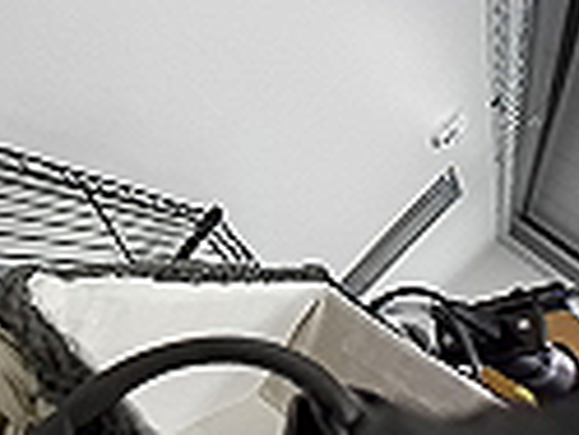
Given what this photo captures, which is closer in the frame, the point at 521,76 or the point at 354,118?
the point at 354,118

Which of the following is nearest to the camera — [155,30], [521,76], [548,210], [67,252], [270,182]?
[155,30]

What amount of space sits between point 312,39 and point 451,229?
2.02 metres

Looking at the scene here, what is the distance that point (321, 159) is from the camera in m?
1.03

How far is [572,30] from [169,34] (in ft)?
5.28

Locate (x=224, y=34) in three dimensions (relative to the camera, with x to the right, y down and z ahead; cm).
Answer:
(-9.4, -26.5, 60.1)

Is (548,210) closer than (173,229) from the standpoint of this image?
No

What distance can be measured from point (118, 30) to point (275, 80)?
0.30 meters

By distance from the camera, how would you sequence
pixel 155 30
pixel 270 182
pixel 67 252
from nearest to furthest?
pixel 155 30, pixel 67 252, pixel 270 182

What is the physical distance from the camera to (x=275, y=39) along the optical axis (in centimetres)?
66.7

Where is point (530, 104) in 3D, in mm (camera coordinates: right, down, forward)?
(897, -424, 1657)

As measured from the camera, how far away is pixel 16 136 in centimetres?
50.9

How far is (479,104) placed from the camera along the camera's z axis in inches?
57.49

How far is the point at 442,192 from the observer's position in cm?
186.0

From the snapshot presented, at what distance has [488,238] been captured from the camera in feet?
11.60

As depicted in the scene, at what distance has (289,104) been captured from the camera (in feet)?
2.64

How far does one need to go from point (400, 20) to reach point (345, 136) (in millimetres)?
272

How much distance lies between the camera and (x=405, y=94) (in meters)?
1.08

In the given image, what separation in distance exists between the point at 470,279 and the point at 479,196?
65.07 inches

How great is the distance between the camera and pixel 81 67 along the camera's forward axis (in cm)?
50.6

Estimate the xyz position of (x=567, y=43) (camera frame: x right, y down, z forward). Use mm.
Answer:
(1023, -643, 1655)

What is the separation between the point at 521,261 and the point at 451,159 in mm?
2609

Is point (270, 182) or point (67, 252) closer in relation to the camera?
point (67, 252)
